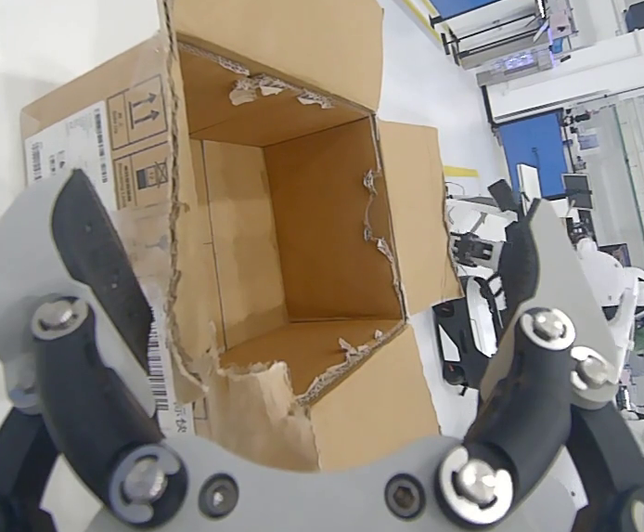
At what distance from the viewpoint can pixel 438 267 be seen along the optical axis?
563 mm

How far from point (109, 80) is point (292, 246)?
0.323 meters

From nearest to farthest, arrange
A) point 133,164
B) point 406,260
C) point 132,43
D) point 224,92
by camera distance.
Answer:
point 133,164
point 224,92
point 132,43
point 406,260

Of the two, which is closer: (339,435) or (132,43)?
(339,435)

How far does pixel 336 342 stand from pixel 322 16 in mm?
293

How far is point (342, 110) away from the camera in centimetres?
42.9

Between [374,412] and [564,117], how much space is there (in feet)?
21.356

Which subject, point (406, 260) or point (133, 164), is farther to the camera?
point (406, 260)

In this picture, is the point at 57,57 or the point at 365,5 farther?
the point at 365,5

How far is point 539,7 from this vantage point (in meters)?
4.011

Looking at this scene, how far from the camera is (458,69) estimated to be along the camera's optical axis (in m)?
4.984

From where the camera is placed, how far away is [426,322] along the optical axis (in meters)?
3.078

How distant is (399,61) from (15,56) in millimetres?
3457

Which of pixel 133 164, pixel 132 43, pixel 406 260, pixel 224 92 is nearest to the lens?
pixel 133 164

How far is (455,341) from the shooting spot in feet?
10.264

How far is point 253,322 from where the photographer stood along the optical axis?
513 millimetres

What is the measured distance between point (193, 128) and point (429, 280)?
1.046 ft

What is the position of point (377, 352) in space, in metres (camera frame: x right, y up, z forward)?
(0.048, -0.074, 0.407)

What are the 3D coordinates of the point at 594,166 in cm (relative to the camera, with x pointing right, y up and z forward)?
(376.0, 134.6, 597.9)

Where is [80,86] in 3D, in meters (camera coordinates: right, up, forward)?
(-0.156, 0.114, 0.264)

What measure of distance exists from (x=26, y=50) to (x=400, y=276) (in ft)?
1.323

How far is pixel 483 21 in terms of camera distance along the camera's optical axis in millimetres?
4342

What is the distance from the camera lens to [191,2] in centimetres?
22.1
